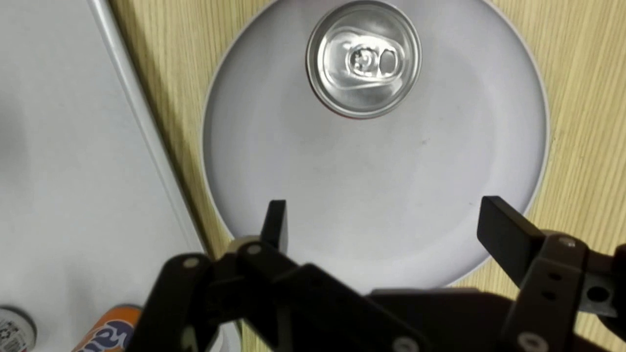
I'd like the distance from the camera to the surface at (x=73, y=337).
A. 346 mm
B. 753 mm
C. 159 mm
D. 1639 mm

A

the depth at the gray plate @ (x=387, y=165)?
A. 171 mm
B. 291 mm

B

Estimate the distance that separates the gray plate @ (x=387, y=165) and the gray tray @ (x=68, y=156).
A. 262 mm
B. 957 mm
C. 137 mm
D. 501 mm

A

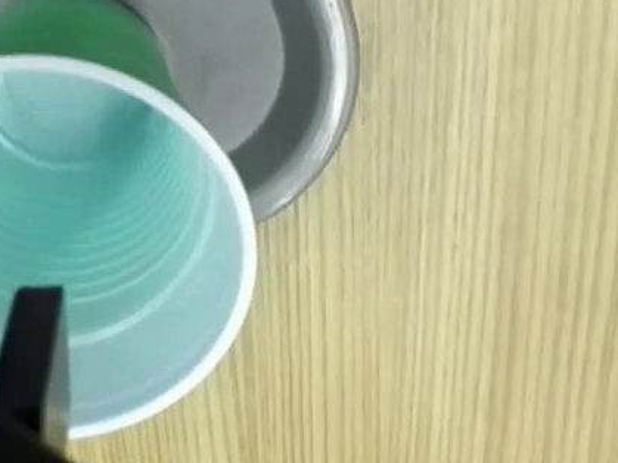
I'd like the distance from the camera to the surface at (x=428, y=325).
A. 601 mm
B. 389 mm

B

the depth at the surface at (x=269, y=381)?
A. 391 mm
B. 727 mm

A

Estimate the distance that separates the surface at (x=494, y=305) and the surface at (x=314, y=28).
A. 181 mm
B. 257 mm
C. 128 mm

C

